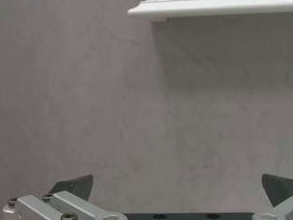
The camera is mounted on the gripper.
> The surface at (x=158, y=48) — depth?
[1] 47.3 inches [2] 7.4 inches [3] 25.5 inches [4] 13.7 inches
3
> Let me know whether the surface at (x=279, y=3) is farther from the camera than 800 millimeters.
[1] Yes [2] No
2
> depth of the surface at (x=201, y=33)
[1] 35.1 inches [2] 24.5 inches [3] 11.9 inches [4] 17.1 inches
2
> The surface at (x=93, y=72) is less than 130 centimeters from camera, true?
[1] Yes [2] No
1
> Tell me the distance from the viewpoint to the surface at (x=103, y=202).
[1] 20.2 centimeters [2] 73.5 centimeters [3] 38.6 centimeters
2
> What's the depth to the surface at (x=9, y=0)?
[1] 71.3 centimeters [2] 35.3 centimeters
1
